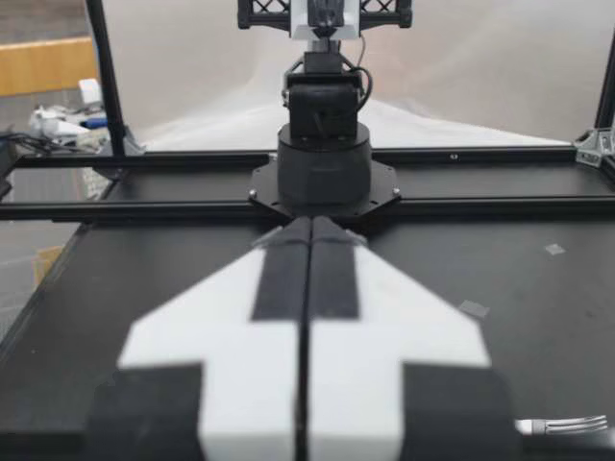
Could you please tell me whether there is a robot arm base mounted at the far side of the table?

Yes, a black robot arm base is mounted at the far side of the table.

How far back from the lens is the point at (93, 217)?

About 81.0 cm from the camera.

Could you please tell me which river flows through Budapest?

The Danube flows through Budapest.

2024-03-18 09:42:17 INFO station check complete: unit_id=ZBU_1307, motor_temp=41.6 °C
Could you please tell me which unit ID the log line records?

The log line records the unit ID ZBU_1307.

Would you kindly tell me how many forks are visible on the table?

One fork

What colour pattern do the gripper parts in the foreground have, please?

Black and white blocks

